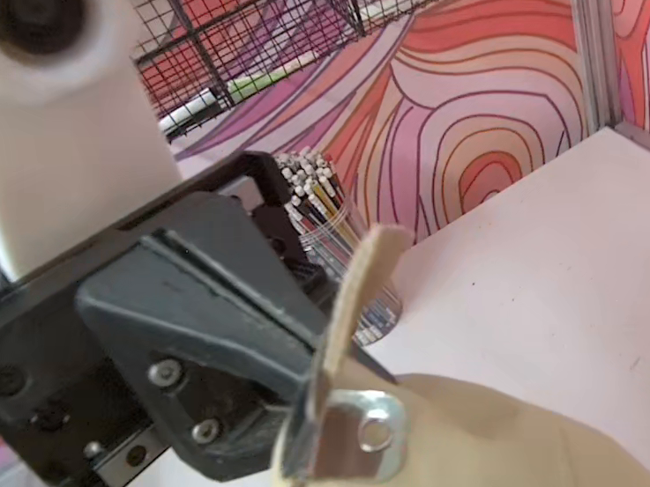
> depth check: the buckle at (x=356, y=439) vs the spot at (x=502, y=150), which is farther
Probably the spot at (x=502, y=150).
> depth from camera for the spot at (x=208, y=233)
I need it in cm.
Its depth is about 17.5 centimetres.
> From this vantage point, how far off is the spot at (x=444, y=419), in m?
That's 0.118 metres.
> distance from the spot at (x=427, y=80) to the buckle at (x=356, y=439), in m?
About 0.634 metres apart.
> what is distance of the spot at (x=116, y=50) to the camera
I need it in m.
About 0.163 metres.
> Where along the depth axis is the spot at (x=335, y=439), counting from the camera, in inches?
Its depth is about 4.5 inches.
